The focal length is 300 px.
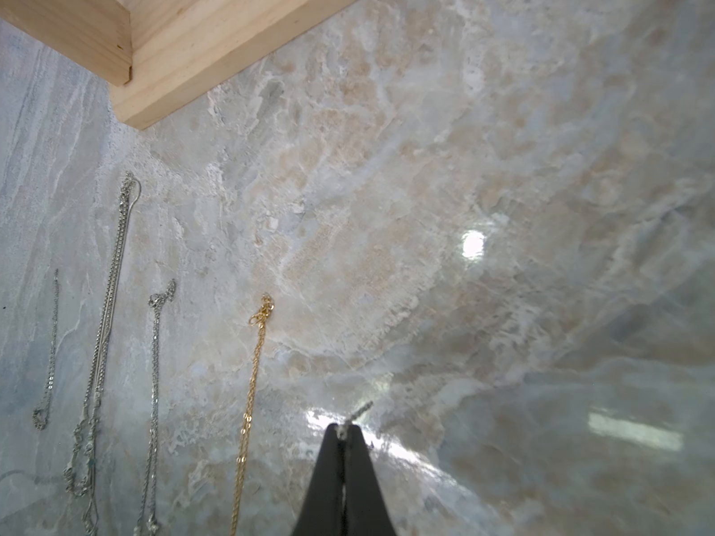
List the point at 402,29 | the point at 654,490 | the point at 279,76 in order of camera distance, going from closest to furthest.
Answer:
the point at 654,490 < the point at 402,29 < the point at 279,76

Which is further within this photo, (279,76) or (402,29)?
(279,76)

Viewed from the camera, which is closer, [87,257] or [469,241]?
[469,241]

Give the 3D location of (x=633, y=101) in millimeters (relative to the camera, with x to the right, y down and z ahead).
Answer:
(84, -47, 95)

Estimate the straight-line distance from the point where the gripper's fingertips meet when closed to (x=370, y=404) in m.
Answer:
0.033

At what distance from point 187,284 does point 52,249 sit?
182mm

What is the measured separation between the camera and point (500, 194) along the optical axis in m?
0.109

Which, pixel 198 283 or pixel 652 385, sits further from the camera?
pixel 198 283

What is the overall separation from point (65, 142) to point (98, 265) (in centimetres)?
11.7

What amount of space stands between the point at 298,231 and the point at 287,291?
28 millimetres

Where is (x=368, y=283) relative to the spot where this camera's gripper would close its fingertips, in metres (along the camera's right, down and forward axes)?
(0.007, -0.044, 0.034)

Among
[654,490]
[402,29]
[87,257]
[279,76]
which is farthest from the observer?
[87,257]

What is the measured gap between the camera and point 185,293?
6.99 inches

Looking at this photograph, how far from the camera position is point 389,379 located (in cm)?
12.4

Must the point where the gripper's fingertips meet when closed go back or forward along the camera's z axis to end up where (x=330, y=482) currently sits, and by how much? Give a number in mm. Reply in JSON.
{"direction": "back", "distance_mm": 26}

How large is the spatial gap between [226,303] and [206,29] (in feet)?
0.461

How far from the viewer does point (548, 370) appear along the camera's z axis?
0.332 feet

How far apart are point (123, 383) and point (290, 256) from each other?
161mm

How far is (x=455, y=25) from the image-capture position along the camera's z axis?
11.8 cm

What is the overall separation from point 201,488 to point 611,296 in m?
0.210

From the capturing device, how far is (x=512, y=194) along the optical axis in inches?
4.23

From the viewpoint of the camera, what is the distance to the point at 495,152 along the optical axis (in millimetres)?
110

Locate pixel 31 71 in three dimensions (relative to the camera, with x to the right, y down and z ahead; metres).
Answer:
(-0.321, -0.181, 0.284)

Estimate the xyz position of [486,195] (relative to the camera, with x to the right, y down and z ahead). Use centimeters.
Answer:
(4.7, -2.4, 11.1)

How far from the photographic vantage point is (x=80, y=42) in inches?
6.42

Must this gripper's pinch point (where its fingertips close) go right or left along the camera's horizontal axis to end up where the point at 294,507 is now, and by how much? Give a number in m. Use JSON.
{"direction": "left", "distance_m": 0.027}

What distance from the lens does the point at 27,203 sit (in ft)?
0.911
